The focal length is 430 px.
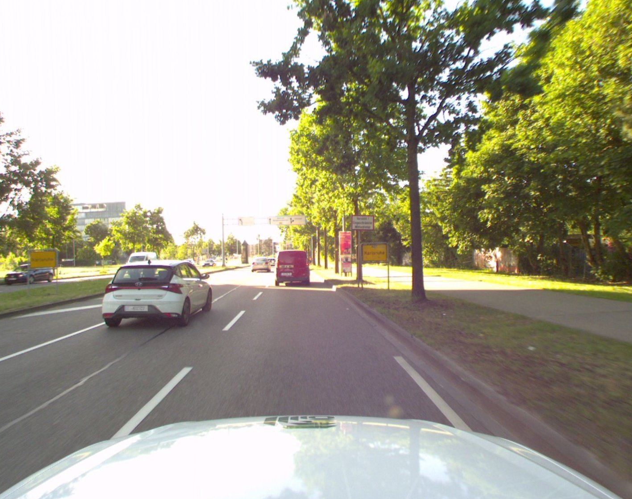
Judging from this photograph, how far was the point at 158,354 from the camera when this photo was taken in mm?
6559

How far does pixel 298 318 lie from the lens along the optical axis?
1029 cm

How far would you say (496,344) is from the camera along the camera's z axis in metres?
6.37

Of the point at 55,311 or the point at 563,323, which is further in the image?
the point at 55,311

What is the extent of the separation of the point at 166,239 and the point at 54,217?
114 feet

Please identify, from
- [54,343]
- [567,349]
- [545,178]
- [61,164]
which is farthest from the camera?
[61,164]

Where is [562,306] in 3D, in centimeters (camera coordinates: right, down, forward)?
(546, 127, 995)

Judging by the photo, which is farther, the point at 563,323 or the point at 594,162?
the point at 594,162

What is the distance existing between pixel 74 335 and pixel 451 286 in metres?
12.5

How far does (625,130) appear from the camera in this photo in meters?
14.2

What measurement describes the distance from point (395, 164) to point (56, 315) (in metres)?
13.4

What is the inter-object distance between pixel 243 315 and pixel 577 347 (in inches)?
281

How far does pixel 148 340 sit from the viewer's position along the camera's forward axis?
7.95 metres

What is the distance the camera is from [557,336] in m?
6.92

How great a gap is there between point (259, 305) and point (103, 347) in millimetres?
6083

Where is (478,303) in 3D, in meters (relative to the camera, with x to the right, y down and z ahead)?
(4.07, 1.35, 11.15)

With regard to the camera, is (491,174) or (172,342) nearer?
(172,342)

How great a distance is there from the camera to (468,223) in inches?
1099

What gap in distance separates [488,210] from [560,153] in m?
3.97

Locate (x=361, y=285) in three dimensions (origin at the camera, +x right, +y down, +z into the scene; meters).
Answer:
(1.79, 1.46, 17.71)

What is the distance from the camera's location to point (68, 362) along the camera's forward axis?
238 inches

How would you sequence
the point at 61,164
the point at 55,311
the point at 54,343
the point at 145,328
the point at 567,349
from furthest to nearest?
the point at 61,164 → the point at 55,311 → the point at 145,328 → the point at 54,343 → the point at 567,349

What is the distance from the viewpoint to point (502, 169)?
20.5 m
